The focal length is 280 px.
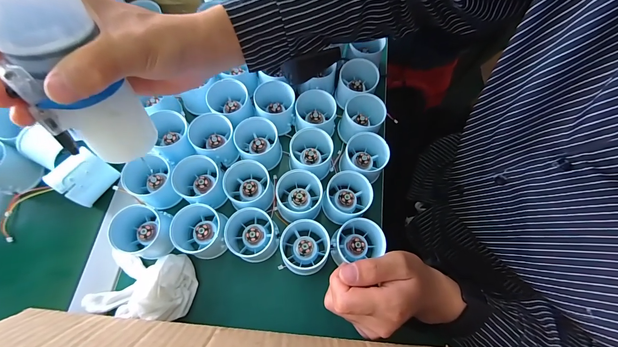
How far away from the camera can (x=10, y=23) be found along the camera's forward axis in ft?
0.50

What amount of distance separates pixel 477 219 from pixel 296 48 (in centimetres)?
40.4

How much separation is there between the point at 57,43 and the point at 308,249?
25.9 cm

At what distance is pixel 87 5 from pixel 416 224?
20.99 inches

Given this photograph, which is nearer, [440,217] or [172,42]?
[172,42]

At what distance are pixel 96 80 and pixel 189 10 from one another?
31.1cm

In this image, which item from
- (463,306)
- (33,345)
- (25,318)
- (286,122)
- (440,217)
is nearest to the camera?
(33,345)

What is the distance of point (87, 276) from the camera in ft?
1.05

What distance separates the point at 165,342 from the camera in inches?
8.94

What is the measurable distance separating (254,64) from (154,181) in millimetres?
180

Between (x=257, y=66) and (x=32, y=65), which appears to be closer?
(x=32, y=65)

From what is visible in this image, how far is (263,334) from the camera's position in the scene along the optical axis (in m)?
0.26

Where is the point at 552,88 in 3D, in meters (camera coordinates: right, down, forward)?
(0.337, -0.118, 0.391)

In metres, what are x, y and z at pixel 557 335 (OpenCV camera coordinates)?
(0.266, 0.173, 0.302)

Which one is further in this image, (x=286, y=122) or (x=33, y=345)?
(x=286, y=122)

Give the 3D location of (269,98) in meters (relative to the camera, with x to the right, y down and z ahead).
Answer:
(-0.053, -0.103, 0.385)

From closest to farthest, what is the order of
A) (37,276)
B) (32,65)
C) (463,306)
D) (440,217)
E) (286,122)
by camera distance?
1. (32,65)
2. (463,306)
3. (286,122)
4. (440,217)
5. (37,276)

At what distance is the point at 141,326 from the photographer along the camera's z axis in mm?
248

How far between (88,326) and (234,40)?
27.7cm

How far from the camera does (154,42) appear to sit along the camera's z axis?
0.662ft

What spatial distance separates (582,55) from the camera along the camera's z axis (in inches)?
13.86

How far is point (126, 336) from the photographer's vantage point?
0.23 meters

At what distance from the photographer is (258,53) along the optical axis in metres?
0.28
